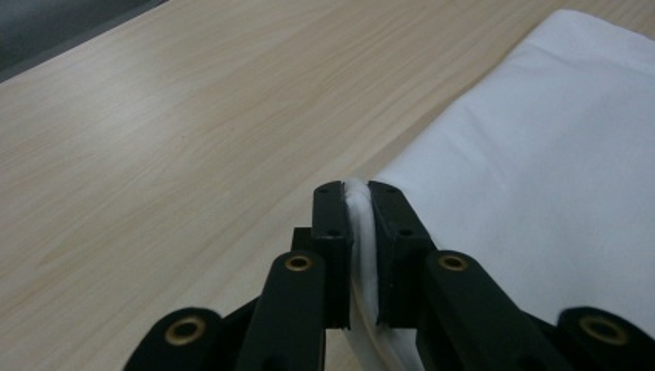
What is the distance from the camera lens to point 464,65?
10.04 inches

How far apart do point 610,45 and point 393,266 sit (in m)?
0.29

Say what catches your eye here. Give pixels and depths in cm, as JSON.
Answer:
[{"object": "cloth", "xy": [539, 155], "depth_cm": 21.0}]

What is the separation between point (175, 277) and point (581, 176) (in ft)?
0.81

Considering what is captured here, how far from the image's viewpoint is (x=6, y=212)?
0.21m

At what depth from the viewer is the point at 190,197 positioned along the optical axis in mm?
207

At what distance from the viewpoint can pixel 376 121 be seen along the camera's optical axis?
231 mm

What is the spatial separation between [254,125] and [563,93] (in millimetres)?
216

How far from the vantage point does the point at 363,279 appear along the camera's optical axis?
3.67 inches

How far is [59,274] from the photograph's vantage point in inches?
7.30

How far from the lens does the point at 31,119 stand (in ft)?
0.80

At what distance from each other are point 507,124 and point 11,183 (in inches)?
12.81

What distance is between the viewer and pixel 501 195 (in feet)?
0.65

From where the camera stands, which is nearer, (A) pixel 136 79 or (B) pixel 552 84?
(B) pixel 552 84

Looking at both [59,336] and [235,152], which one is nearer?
[59,336]

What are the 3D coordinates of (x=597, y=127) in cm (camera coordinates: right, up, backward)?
(17.8, 3.8, -22.0)

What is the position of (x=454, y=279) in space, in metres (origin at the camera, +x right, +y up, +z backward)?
(0.025, -0.018, -0.066)
